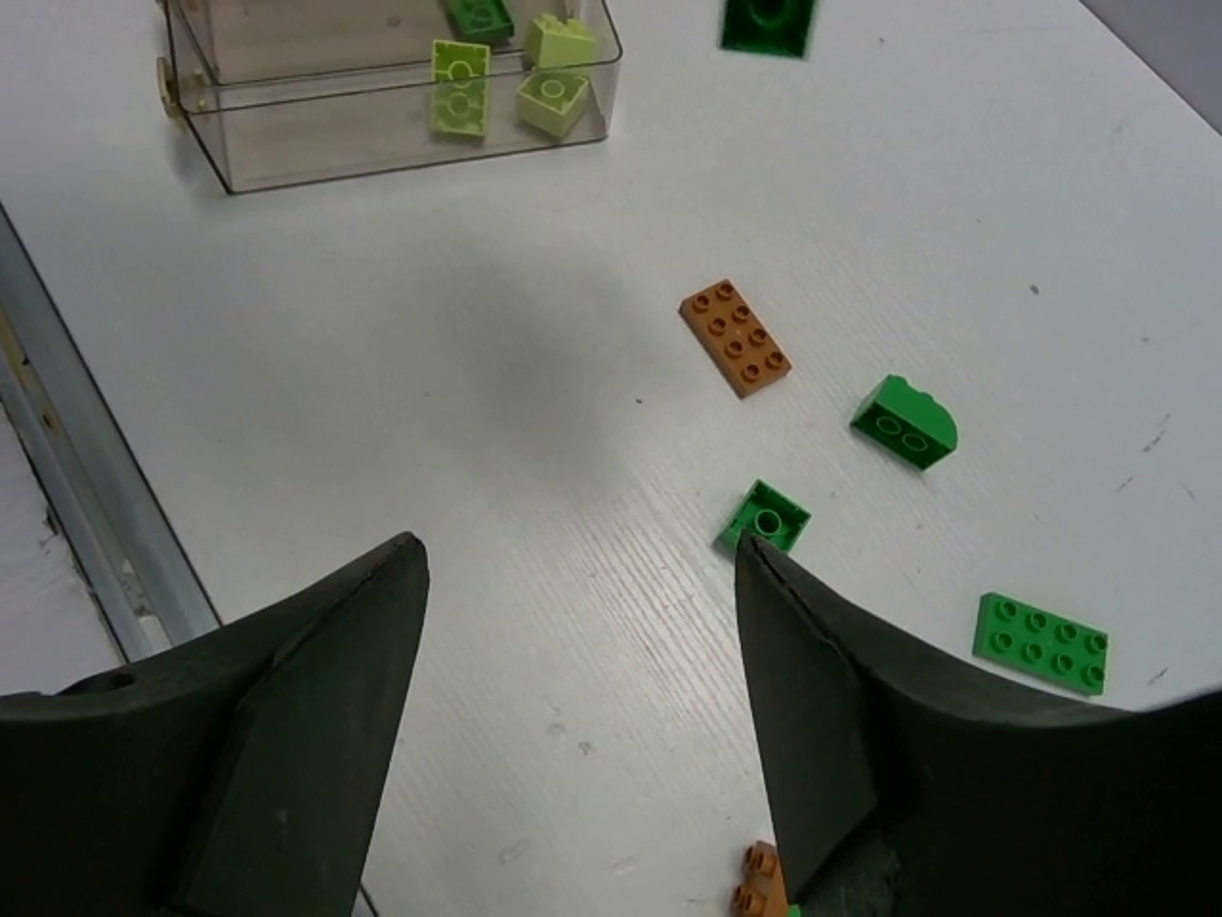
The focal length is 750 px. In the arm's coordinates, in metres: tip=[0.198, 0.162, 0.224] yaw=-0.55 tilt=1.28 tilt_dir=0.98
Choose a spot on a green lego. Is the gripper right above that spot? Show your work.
Green lego: at (1041, 644)
Where the gripper would land: (541, 677)
Gap right in the picture ≈ 0.247 m
Gap up in the picture ≈ 0.019 m
Picture right, in the arm's axes = (cos(yaw), sin(yaw)) = (cos(-0.55), sin(-0.55)) = (0.853, -0.523)
Picture up, in the arm's axes = (-sin(yaw), cos(yaw)) = (0.523, 0.853)
Move = gap right × picture right + gap up × picture up = 0.247 × (0.853, -0.523) + 0.019 × (0.523, 0.853) = (0.221, -0.113) m
Target = tip + move = (0.198, 0.162) + (0.221, -0.113) = (0.419, 0.049) m
Length of the move = √(0.221² + (-0.113)²) = 0.248 m
Lined up (within 0.02 m)? 0.248 ≥ 0.02, so no
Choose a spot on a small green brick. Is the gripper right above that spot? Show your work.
Small green brick: at (558, 42)
Where the gripper would land: (541, 677)
Gap right in the picture ≈ -0.006 m, after correcting for the viewing angle (in raw pixels, the point is right of the landing spot)
Gap up in the picture ≈ 0.345 m
Picture right, in the arm's axes = (cos(yaw), sin(yaw)) = (cos(-0.55), sin(-0.55)) = (0.853, -0.523)
Picture up, in the arm's axes = (-sin(yaw), cos(yaw)) = (0.523, 0.853)
Move = gap right × picture right + gap up × picture up = -0.006 × (0.853, -0.523) + 0.345 × (0.523, 0.853) = (0.175, 0.297) m
Target = tip + move = (0.198, 0.162) + (0.175, 0.297) = (0.373, 0.459) m
Length of the move = √(0.175² + 0.297²) = 0.345 m
Lined up (within 0.02 m)? 0.345 ≥ 0.02, so no
